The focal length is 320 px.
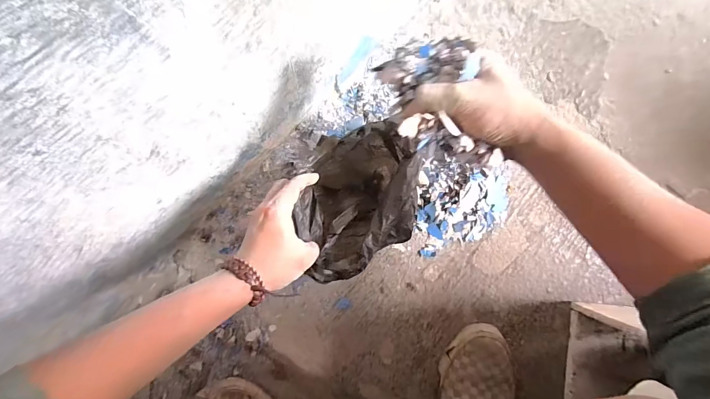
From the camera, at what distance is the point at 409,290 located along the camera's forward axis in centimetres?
50.1

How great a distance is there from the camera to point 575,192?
251mm

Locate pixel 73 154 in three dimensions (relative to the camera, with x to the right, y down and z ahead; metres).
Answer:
(-0.205, -0.033, 0.236)

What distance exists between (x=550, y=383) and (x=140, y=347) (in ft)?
1.782

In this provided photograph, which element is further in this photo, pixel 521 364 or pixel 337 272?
pixel 521 364

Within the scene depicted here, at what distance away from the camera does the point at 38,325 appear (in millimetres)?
379

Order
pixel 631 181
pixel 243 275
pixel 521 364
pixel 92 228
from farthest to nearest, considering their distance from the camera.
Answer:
pixel 521 364 > pixel 92 228 > pixel 243 275 > pixel 631 181

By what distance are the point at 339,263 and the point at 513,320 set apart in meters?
0.305

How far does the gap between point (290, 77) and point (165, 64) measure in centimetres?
16.2

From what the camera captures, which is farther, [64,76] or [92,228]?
[92,228]

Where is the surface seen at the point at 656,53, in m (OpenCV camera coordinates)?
(0.491, -0.238, 0.529)

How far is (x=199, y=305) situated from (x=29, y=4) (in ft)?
0.711

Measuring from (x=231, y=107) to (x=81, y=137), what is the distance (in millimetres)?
137

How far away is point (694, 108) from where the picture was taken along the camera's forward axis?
1.708ft

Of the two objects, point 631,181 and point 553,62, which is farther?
point 553,62

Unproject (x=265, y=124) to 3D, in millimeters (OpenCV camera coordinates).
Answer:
(-118, -98, 426)

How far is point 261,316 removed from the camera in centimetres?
49.6

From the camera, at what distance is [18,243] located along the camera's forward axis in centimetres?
26.1

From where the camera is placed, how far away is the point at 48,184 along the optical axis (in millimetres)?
240

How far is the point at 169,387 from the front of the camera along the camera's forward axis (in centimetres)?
52.2

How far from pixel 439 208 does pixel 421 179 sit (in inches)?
2.01

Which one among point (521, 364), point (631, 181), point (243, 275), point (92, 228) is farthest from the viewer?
point (521, 364)

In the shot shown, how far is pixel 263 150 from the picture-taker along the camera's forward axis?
1.582 feet
